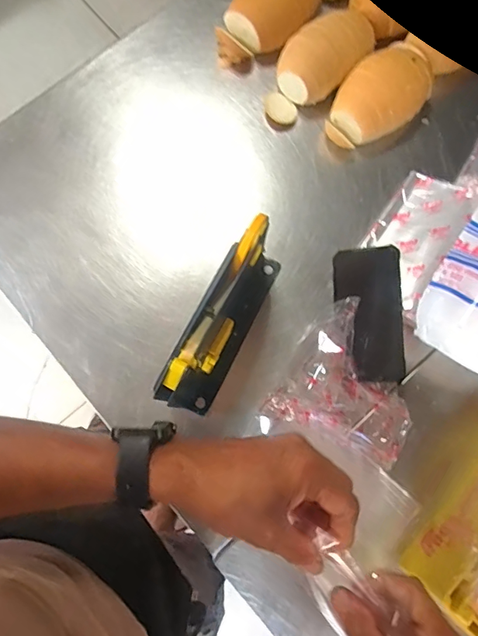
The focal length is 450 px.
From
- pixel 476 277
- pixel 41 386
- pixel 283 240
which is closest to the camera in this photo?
pixel 476 277

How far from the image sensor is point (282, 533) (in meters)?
0.306

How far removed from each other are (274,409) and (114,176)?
371 millimetres

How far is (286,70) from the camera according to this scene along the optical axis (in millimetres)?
610

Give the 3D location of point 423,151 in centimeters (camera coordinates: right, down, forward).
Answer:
(25.3, -22.8, 62.2)

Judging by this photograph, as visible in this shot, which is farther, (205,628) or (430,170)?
(430,170)

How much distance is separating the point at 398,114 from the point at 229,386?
0.419m

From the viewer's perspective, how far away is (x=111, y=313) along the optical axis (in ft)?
1.882

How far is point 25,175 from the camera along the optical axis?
600mm

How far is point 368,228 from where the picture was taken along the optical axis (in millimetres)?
593

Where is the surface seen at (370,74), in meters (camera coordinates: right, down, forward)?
(0.172, -0.317, 0.592)

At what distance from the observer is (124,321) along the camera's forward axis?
0.574 m

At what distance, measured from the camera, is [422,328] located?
515mm

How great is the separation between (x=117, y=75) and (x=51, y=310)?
1.121 feet

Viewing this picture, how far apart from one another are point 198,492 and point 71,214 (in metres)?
0.432

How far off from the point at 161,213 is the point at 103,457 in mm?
377

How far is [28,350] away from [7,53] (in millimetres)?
991

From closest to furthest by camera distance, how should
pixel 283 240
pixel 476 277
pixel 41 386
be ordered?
pixel 476 277
pixel 283 240
pixel 41 386

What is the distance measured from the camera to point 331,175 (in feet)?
2.015

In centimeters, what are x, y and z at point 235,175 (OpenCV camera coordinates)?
(-0.5, -19.3, 61.5)

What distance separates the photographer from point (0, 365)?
4.249 ft

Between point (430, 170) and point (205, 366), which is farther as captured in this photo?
point (430, 170)

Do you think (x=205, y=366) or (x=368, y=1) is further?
(x=368, y=1)
